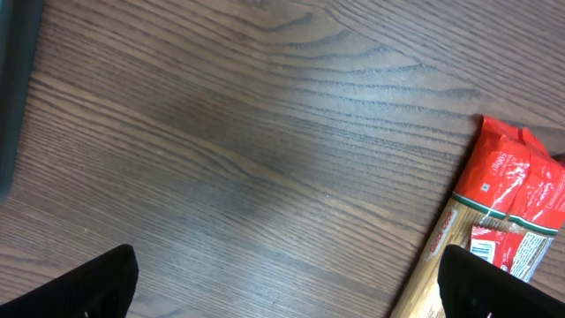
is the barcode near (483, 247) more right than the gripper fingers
Yes.
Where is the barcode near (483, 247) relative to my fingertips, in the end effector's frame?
Right by 150 mm, down by 80 mm, forward by 92 mm.
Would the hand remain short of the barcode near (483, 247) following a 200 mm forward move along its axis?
No.
